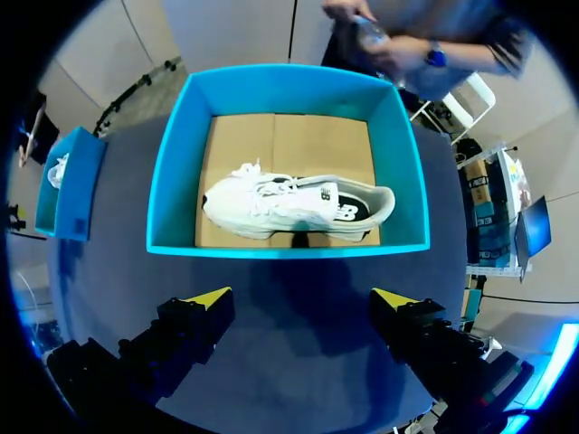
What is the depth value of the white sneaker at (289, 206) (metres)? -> About 0.242 meters from the camera.
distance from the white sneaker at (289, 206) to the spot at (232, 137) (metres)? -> approx 0.223 meters
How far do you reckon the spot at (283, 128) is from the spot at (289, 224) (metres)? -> I get 0.225 meters.
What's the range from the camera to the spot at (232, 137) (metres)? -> It's about 0.345 meters away.
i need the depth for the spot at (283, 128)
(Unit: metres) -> That's 0.360 meters.
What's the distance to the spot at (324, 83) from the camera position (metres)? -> About 0.275 meters.
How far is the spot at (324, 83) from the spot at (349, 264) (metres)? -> My estimate is 0.340 meters.
